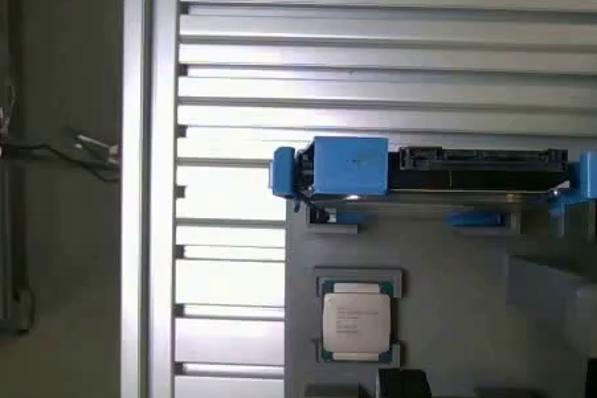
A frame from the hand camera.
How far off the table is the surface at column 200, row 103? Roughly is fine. 0 cm
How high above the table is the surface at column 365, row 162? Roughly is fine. 16 cm
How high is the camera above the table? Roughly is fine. 34 cm
